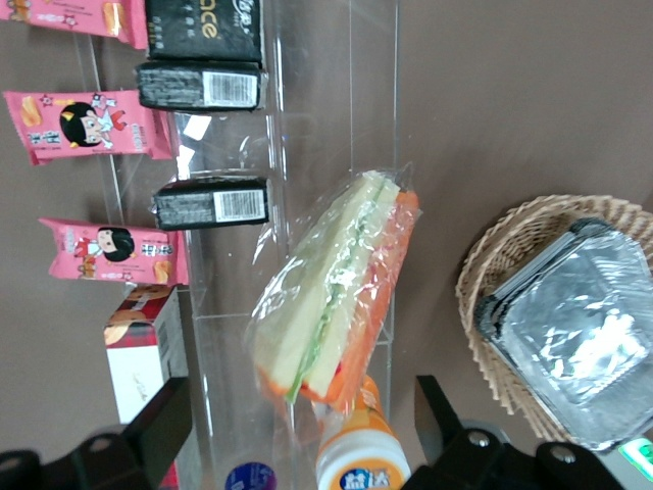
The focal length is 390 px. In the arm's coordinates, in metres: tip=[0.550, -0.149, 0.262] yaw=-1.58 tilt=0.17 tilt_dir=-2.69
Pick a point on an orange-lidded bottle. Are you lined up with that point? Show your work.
Orange-lidded bottle: pixel (358, 464)
Going straight down, the gripper lands at: (305, 352)
Error right in the image ≈ 0.026 m
Error up in the image ≈ -0.085 m
Image right, in the arm's axes = (cos(yaw), sin(yaw)) = (cos(-1.58), sin(-1.58)) = (-0.009, -1.000)
Image up, in the arm's axes = (-sin(yaw), cos(yaw)) = (1.000, -0.009)
Move = error right * image right + error up * image up = 0.026 * (-0.009, -1.000) + (-0.085) * (1.000, -0.009) = (-0.085, -0.025) m
New position = tip + move = (0.550, -0.149) + (-0.085, -0.025) = (0.465, -0.174) m
Distance to move = sqrt((-0.085)^2 + (-0.025)^2) = 0.089 m
Lined up (within 0.02 m)? 0.089 >= 0.02, so no
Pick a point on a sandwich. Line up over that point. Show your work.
Sandwich: pixel (332, 300)
Going straight down, the gripper lands at: (305, 352)
Error right in the image ≈ 0.014 m
Error up in the image ≈ 0.013 m
Image right, in the arm's axes = (cos(yaw), sin(yaw)) = (cos(-1.58), sin(-1.58)) = (-0.009, -1.000)
Image up, in the arm's axes = (-sin(yaw), cos(yaw)) = (1.000, -0.009)
Move = error right * image right + error up * image up = 0.014 * (-0.009, -1.000) + 0.013 * (1.000, -0.009) = (0.013, -0.014) m
New position = tip + move = (0.550, -0.149) + (0.013, -0.014) = (0.563, -0.163) m
Distance to move = sqrt(0.013^2 + (-0.014)^2) = 0.019 m
Lined up to begin with (within 0.02 m)? 0.019 < 0.02, so yes
